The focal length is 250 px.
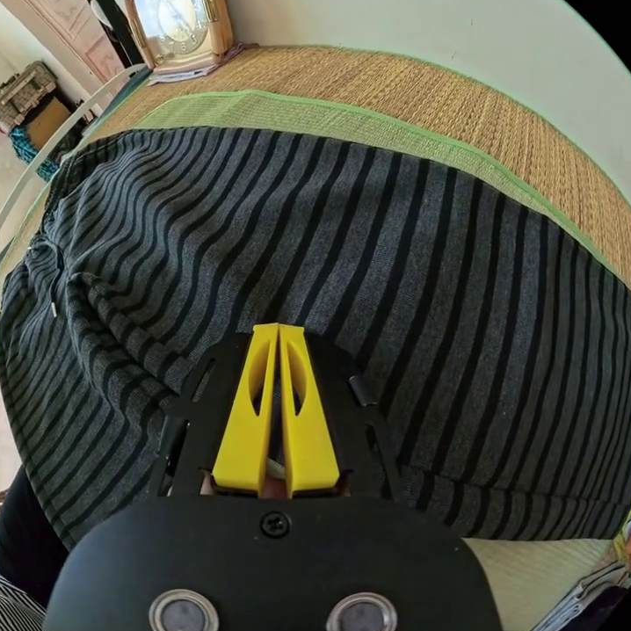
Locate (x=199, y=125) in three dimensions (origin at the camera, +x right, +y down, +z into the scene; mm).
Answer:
(-154, -281, 273)

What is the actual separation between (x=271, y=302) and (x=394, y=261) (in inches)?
3.80

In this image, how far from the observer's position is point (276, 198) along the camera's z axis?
0.682 ft

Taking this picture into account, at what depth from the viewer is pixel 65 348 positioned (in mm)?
189

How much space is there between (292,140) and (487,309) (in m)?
0.241

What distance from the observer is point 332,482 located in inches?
2.27

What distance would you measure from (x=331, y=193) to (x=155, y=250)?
0.576 ft

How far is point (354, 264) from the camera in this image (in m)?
0.184

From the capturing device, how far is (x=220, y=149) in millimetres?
241

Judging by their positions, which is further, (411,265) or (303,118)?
(303,118)

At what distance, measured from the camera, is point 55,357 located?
0.190 meters

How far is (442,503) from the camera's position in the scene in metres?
0.121

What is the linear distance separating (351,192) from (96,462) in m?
0.349

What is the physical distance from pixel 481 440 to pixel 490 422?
0.015 m

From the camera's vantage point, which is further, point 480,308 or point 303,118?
point 303,118

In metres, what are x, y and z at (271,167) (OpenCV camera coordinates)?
(-0.039, -0.150, 0.223)

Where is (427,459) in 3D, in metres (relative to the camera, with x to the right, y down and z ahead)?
(0.076, 0.090, 0.136)

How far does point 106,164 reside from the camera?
25.9 centimetres

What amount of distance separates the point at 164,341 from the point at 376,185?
22.6 centimetres

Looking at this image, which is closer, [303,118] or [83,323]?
[83,323]

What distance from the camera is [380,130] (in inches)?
9.15
